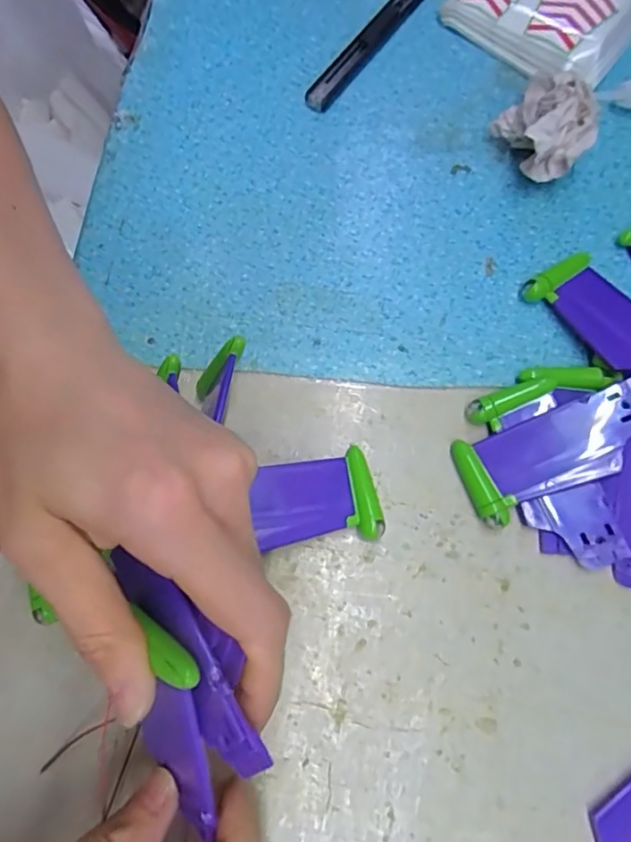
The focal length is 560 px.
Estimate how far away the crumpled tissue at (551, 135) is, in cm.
30.8
